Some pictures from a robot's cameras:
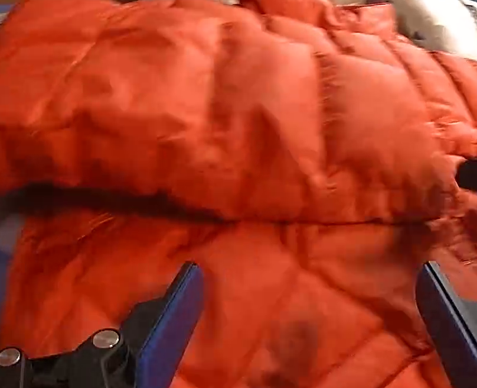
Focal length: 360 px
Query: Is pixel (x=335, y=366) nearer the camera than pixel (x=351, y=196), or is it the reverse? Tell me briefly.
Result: pixel (x=335, y=366)
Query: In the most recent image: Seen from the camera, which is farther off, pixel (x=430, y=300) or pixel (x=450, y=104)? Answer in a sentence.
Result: Pixel (x=450, y=104) is the more distant one.
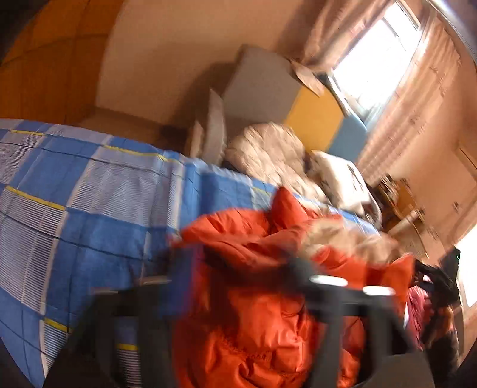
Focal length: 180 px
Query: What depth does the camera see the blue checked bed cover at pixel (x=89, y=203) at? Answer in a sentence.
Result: I'd say 19.4 cm.
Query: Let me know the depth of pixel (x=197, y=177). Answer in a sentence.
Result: I'd say 34.1 cm.
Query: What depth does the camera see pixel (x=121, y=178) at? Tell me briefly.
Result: Looks like 24.7 cm.
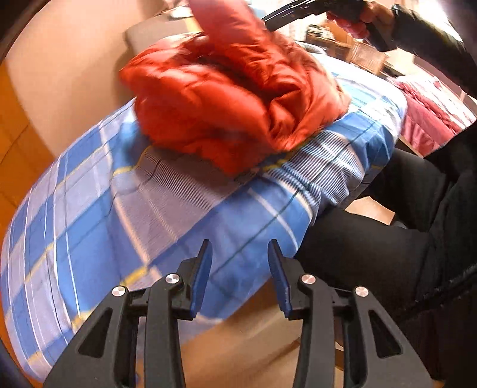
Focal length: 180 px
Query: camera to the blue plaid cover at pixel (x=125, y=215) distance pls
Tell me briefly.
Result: Roughly 19.1 cm.
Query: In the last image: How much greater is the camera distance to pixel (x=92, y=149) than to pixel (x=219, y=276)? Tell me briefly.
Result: 13.2 cm behind.
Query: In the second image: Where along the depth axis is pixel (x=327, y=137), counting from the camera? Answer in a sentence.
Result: Its depth is about 104.2 cm.
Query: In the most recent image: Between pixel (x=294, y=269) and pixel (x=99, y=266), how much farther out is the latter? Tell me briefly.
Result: Roughly 7.1 cm.
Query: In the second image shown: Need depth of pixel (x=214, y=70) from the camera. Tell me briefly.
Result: Close to 94.8 cm.
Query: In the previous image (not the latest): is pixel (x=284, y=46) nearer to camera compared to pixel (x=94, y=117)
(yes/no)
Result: yes
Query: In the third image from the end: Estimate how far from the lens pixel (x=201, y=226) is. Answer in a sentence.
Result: The depth is 15.6 cm.
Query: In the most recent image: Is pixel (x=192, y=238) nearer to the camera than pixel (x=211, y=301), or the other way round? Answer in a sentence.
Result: Pixel (x=211, y=301) is nearer.
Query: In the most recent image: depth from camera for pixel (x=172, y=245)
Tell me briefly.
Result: 16.9 cm or so.
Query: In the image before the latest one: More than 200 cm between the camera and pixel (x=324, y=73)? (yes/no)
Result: no
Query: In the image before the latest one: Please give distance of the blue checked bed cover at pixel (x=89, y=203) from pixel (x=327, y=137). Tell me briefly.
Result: Roughly 122.2 cm in a straight line.
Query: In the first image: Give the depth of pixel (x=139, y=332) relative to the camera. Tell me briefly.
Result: 8.2 cm or so.
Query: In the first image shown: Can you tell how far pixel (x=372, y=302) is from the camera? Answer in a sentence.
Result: I'd say 14.4 cm.
